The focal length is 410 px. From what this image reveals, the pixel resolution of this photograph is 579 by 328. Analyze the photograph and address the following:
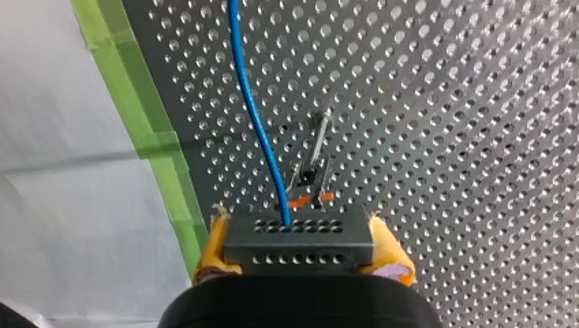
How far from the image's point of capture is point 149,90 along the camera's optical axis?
0.408m

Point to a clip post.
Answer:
(313, 167)

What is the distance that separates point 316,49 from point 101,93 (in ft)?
0.730

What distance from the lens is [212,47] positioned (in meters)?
0.379

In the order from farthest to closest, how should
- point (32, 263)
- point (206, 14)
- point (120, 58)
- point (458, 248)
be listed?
point (32, 263), point (458, 248), point (120, 58), point (206, 14)

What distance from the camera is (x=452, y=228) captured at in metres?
0.425

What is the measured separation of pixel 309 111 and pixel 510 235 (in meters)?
0.237

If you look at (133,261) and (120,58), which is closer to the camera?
(120,58)

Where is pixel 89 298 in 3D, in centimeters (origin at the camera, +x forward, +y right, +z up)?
(57.9, -28.3, -17.2)

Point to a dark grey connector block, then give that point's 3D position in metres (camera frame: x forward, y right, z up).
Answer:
(298, 231), at (0.125, 0.002, -0.017)

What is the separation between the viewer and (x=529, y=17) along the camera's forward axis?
32.8 cm

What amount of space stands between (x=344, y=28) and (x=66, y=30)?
265 millimetres

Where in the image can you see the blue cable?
[253,108]

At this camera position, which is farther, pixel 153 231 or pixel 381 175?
pixel 153 231

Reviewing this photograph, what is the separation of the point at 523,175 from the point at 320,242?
13.46 inches

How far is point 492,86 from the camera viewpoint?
0.355 m

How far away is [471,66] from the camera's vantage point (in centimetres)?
35.1

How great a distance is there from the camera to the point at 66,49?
0.404 meters

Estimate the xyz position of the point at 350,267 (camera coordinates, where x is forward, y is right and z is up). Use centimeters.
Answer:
(12.0, 1.7, -2.7)

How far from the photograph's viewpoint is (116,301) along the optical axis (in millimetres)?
565
